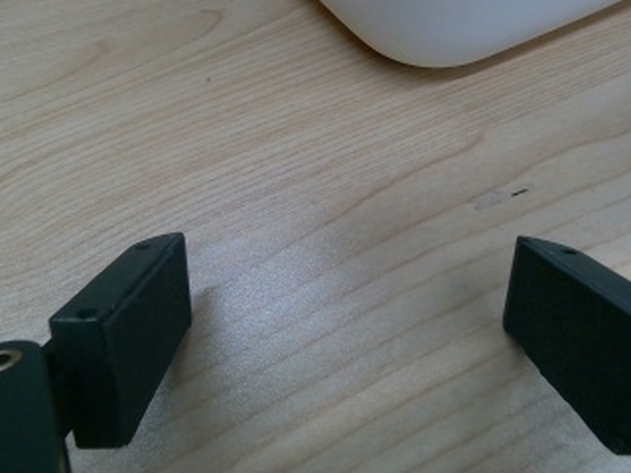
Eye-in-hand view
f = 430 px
How far away from the viewer does the spot at pixel [499, 383] sit? (in centimeters) Roughly is fine. approximately 10 centimetres
What's the depth of the white bin @ [458, 30] in this frame? (in centimeters) Roughly is fine. approximately 12 centimetres
What's the camera depth reading for the spot at pixel [237, 347]? (in centimeters) Roughly is fine. approximately 10 centimetres
What's the depth of the spot at pixel [598, 152] in this frame? (in centimeters) Roughly is fine. approximately 13 centimetres
